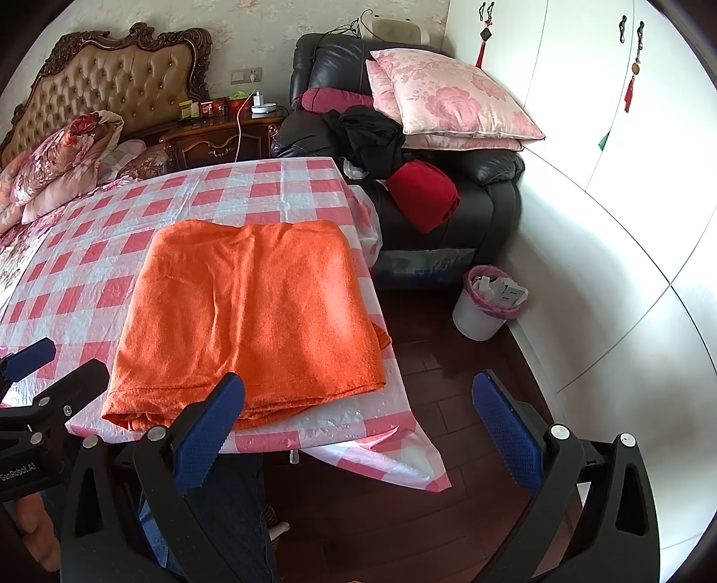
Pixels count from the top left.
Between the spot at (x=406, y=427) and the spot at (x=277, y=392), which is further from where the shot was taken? the spot at (x=406, y=427)
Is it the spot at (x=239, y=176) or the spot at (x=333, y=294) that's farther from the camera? the spot at (x=239, y=176)
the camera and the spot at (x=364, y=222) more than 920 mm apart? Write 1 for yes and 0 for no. 0
